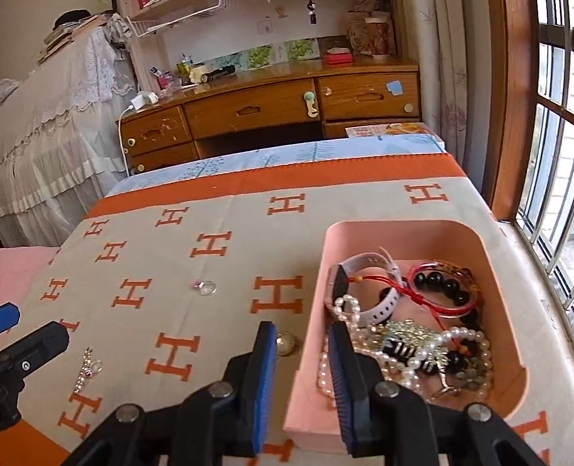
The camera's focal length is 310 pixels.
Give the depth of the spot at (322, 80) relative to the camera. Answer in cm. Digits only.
91.1
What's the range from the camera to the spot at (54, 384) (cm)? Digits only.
22.3
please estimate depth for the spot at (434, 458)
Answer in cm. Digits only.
4.7
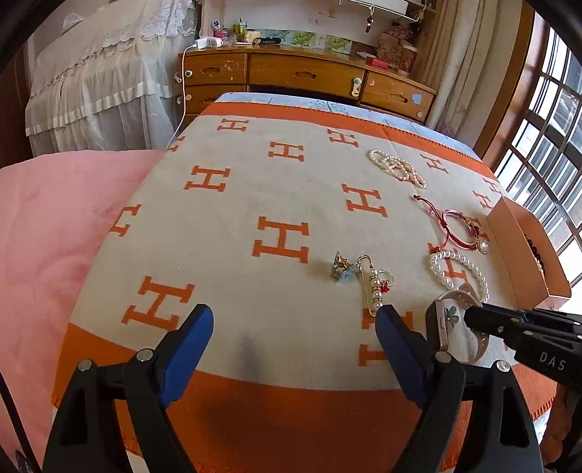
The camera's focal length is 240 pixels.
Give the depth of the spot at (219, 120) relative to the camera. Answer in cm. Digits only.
34.7
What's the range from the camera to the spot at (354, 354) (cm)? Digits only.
14.3
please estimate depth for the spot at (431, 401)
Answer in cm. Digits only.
4.9
